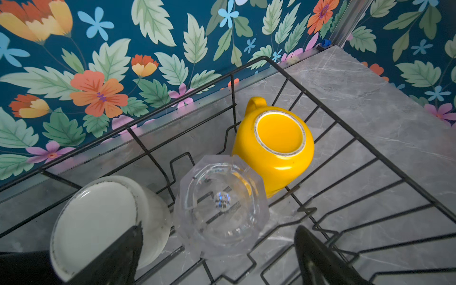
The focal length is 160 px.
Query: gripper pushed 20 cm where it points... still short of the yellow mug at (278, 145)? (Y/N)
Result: N.
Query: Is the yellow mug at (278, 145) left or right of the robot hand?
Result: Right.
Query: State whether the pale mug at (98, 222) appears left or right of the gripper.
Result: Left.
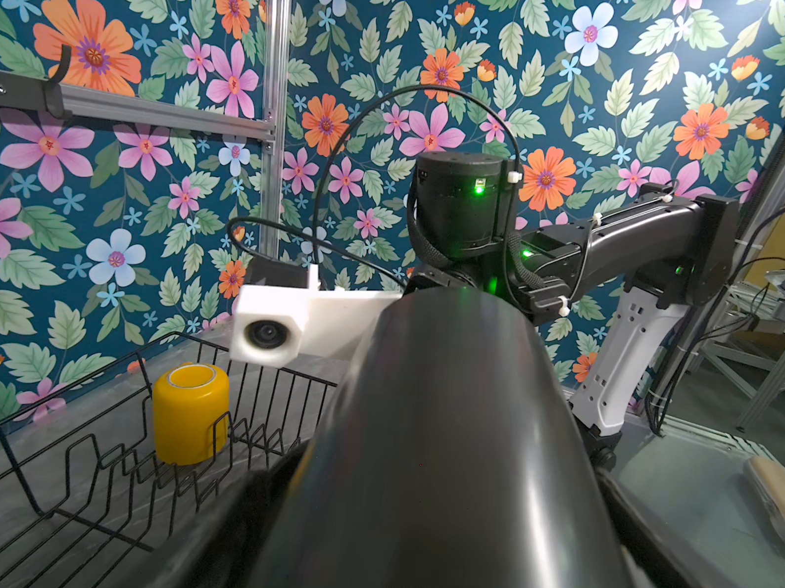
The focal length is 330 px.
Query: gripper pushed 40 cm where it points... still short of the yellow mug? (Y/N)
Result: N.
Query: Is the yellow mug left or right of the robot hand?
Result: Left.
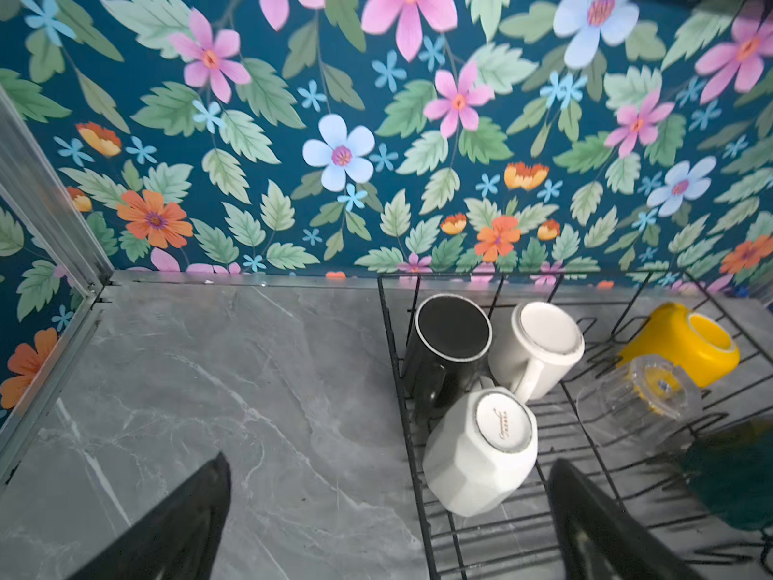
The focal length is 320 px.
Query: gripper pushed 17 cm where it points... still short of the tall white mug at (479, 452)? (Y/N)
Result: N.
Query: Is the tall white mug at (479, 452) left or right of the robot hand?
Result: Right.
